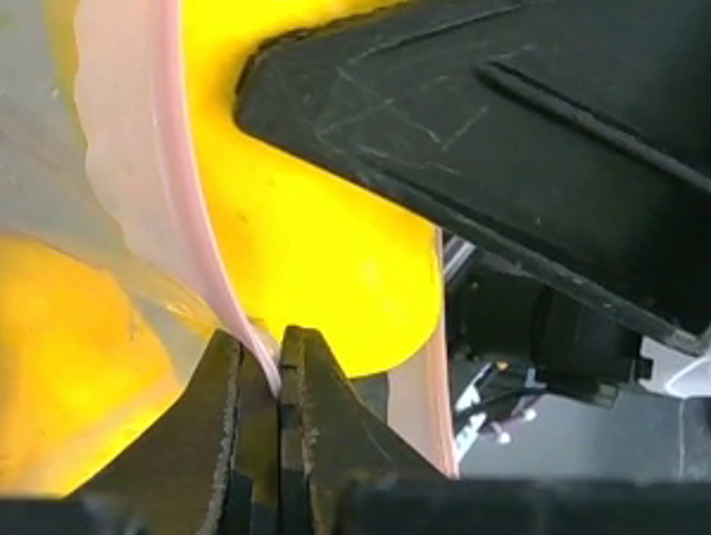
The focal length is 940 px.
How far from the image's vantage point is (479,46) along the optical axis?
0.452ft

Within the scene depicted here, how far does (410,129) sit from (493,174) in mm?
15

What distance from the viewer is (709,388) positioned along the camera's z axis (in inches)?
21.29

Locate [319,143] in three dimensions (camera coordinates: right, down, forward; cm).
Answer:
(-0.6, -1.9, 14.1)

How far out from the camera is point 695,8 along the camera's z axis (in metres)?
0.140

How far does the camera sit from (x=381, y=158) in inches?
5.64

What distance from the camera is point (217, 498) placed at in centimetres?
7.8

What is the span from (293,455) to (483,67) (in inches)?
2.83

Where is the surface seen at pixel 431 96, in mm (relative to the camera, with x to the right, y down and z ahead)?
(11, -26, 140)

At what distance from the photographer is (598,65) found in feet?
0.463

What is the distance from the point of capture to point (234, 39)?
14.1 cm

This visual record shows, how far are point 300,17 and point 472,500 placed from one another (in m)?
0.121

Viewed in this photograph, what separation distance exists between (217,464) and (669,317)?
0.297 ft

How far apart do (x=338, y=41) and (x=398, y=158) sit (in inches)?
0.80

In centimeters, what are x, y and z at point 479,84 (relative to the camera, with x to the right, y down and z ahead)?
(1.8, -2.7, 14.0)

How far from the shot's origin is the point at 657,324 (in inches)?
5.96

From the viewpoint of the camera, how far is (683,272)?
153 mm
